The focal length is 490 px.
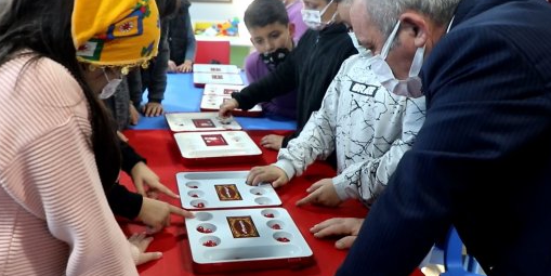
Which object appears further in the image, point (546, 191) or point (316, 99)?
point (316, 99)

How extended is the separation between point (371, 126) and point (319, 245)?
16.7 inches

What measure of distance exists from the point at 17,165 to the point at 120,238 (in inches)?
7.1

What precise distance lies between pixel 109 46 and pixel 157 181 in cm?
58

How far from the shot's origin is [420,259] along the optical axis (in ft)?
2.43

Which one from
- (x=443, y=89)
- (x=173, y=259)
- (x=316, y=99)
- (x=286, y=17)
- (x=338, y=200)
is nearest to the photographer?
(x=443, y=89)

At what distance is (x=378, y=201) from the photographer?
2.57ft

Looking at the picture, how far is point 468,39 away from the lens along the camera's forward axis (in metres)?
0.68

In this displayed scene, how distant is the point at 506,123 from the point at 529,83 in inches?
2.3

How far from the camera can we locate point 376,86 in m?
1.33

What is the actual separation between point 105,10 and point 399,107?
0.85 metres

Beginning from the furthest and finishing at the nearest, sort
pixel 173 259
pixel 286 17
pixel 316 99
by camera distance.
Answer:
pixel 286 17
pixel 316 99
pixel 173 259

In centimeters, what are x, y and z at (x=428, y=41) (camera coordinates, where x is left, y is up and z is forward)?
(-27, 17, 87)

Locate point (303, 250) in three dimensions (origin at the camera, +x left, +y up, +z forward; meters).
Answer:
(-0.05, -0.22, 0.95)

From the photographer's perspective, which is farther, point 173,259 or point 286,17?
point 286,17

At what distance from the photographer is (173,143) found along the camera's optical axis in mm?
1579

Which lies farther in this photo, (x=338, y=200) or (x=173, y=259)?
(x=338, y=200)

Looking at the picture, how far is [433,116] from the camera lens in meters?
0.70

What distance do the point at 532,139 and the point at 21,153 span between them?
2.07 ft

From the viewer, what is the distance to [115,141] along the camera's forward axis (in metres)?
0.71

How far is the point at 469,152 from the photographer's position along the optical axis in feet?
2.18

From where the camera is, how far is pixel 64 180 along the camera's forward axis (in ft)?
1.86

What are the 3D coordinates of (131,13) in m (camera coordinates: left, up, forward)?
(0.20, 0.17, 0.67)
